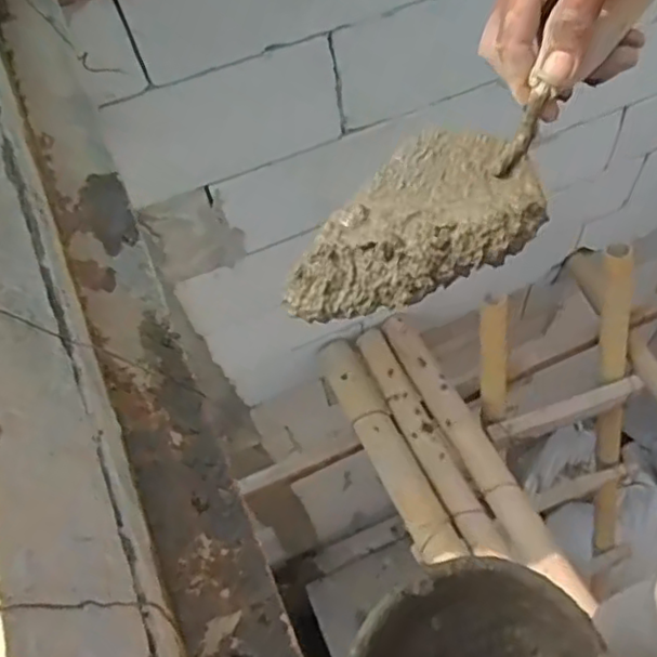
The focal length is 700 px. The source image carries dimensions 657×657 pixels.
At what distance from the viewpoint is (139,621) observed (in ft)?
0.98

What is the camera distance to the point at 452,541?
1295 mm

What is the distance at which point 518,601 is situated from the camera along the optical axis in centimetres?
60.6

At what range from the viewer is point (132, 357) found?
1.533 feet

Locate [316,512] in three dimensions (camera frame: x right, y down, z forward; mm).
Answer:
(-33, 643, 2573)

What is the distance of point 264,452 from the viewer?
1835 millimetres

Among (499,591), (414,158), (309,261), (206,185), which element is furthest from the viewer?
(206,185)

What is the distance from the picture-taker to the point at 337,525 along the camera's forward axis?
8.715 ft

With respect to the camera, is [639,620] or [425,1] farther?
[425,1]

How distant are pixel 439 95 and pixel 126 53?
446 mm

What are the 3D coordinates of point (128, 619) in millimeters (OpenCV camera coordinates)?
(-77, 112, 294)

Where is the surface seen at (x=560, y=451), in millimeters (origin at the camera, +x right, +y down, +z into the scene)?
(850, 446, 2547)

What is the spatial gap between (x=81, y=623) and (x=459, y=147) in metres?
0.28

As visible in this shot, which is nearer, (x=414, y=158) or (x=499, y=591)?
(x=414, y=158)

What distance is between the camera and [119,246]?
0.51 metres

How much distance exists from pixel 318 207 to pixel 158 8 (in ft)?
1.42

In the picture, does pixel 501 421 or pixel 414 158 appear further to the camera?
pixel 501 421

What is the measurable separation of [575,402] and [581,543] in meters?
0.98

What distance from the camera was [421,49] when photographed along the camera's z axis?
0.93 meters

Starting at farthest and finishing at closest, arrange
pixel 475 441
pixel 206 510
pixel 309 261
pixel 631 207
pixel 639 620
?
pixel 631 207 → pixel 475 441 → pixel 639 620 → pixel 206 510 → pixel 309 261

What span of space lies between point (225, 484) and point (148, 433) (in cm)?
5.6

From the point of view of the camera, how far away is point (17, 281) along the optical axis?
13.44 inches

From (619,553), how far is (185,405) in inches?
74.71
